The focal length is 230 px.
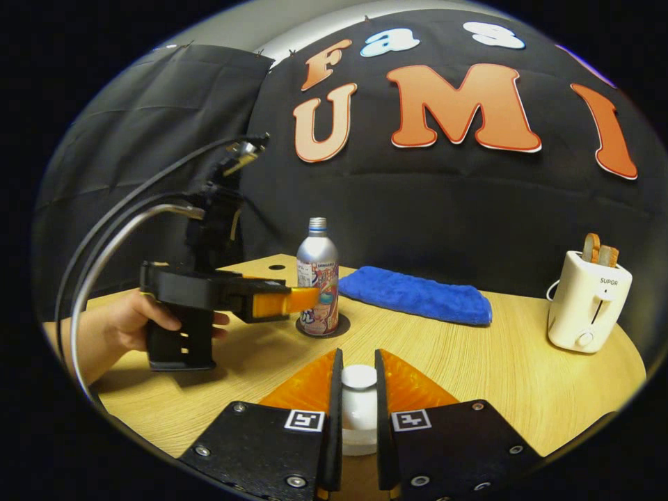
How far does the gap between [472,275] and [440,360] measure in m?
0.30

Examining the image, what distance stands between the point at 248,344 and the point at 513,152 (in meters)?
0.64

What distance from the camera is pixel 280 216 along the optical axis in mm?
847

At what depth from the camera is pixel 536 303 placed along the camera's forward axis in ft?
1.10

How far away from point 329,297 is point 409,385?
21.9 cm

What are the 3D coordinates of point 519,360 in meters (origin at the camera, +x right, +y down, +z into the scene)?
(0.259, 0.179, 0.197)

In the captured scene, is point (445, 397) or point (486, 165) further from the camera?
point (486, 165)

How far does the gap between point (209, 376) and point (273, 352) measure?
0.343ft

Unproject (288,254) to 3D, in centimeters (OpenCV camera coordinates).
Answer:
(-17.6, 1.6, 84.8)

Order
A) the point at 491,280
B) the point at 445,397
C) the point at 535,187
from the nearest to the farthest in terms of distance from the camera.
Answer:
the point at 445,397, the point at 535,187, the point at 491,280

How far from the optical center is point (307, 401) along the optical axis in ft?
0.28

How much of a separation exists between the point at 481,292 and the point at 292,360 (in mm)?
447

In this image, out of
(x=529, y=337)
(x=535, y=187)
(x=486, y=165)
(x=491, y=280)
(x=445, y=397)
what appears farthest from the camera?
(x=491, y=280)

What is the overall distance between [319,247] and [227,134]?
3.304ft

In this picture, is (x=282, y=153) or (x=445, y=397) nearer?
(x=445, y=397)

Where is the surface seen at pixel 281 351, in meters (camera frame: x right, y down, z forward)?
(-0.079, 0.163, 0.286)

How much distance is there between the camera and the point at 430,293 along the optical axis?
1.411ft

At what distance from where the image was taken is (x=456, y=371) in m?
0.22

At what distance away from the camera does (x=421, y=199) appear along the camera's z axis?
0.49m

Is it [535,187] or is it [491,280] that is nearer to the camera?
[535,187]

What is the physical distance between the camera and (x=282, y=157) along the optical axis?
795mm

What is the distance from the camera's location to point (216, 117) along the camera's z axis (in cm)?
79.6

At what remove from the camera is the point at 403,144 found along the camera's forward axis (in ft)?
1.59
